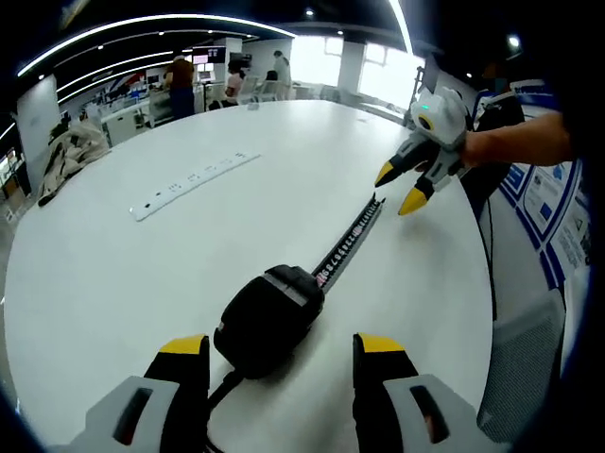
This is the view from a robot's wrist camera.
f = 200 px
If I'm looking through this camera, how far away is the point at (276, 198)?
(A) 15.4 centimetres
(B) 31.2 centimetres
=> (B)
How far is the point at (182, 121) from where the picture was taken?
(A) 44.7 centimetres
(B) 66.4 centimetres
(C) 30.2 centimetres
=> (B)
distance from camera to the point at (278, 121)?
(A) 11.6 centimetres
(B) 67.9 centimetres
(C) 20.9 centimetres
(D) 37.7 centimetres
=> (B)
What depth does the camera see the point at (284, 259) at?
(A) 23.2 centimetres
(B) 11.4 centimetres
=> (A)
